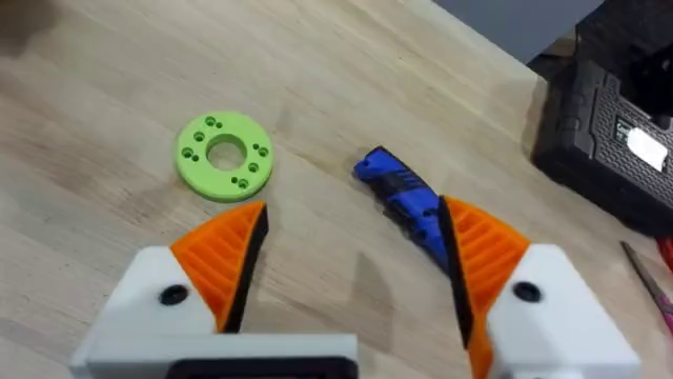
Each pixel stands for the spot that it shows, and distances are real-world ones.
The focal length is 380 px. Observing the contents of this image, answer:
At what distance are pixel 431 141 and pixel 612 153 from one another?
23.0 centimetres

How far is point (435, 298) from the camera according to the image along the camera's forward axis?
16.19 inches

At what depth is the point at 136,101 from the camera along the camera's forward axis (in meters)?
0.37

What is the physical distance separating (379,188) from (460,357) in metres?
0.20

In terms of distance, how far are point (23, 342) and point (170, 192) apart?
15.4 centimetres

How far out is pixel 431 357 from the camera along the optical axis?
391mm

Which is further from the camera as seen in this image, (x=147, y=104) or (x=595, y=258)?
(x=595, y=258)

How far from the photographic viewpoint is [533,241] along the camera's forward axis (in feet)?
1.57

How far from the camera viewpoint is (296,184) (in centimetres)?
39.8

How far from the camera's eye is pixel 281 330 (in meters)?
0.35

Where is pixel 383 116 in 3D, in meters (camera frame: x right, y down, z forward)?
(0.050, -0.081, 0.458)

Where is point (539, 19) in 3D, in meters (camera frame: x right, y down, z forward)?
(0.682, -0.564, 1.316)

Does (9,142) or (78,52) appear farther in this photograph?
(78,52)

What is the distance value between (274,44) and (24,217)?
0.29 meters

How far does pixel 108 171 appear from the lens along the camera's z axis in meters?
0.34

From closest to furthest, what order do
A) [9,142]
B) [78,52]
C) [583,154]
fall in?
[9,142] < [78,52] < [583,154]

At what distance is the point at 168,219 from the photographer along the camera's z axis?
348mm

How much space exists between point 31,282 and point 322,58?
0.35m

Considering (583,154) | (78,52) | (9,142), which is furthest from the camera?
(583,154)

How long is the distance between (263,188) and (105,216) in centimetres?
13.9

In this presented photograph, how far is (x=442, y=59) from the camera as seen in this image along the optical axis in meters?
0.52

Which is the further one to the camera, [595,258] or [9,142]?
[595,258]

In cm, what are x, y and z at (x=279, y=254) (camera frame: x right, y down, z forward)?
(-6.0, 6.8, 37.2)
